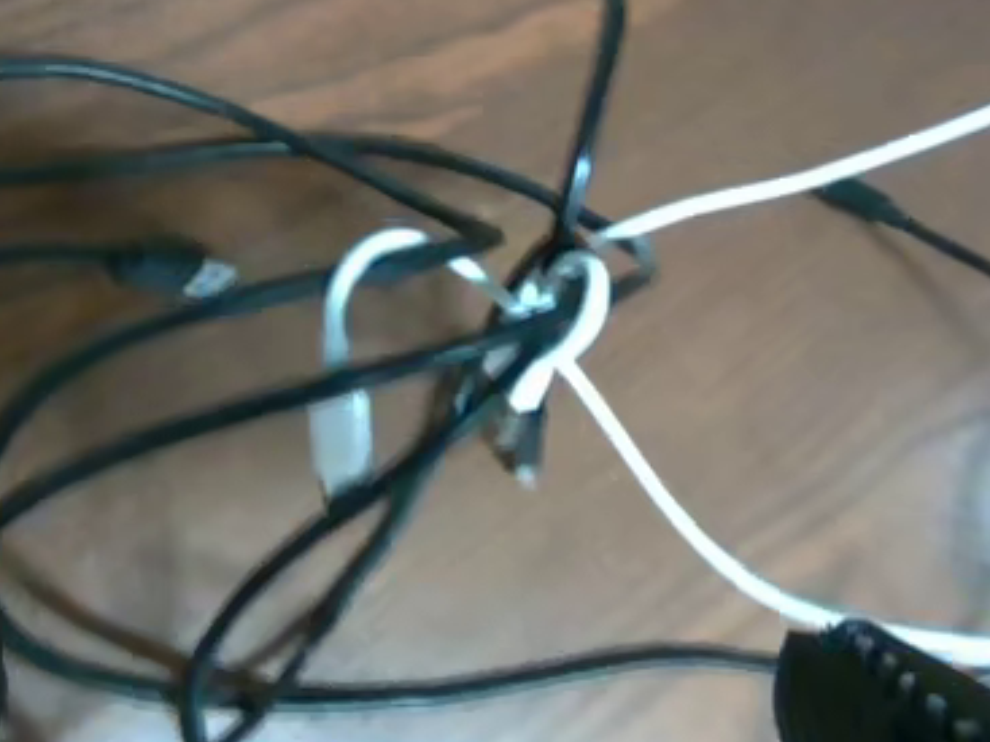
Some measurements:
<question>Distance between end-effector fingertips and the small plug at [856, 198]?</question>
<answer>28.5 cm</answer>
